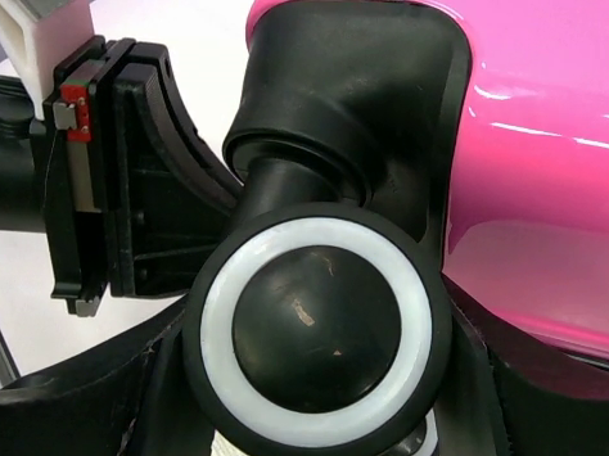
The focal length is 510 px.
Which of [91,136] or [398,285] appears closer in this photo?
[398,285]

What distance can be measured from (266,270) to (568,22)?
0.086 meters

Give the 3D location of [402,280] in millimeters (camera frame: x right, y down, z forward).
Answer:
(19, 10, 99)

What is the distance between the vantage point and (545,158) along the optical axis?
0.107 metres

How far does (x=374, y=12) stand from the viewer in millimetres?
122

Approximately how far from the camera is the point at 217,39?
0.502m

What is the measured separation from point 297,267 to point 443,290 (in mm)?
29

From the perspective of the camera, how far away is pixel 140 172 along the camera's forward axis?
200mm

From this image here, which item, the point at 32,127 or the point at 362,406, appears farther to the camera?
the point at 32,127

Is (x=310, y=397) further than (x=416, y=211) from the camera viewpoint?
No

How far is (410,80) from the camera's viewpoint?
0.381 feet

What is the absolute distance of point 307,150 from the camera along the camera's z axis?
124 millimetres

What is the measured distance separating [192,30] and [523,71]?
473 millimetres

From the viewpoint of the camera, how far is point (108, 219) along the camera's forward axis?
20.6cm

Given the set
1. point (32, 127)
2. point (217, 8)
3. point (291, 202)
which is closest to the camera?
point (291, 202)

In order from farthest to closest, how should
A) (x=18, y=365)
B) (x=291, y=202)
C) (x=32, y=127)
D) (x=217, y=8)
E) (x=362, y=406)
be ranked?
(x=217, y=8) → (x=18, y=365) → (x=32, y=127) → (x=291, y=202) → (x=362, y=406)

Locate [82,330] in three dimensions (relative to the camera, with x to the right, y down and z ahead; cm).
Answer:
(-16.0, 7.5, 38.3)

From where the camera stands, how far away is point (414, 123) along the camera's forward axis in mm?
119

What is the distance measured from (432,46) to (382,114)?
0.019 meters

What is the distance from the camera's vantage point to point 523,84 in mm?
106

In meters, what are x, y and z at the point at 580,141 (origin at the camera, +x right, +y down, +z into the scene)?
(0.059, -0.018, 0.104)

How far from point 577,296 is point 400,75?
7.7cm

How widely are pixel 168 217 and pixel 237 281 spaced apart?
0.120m
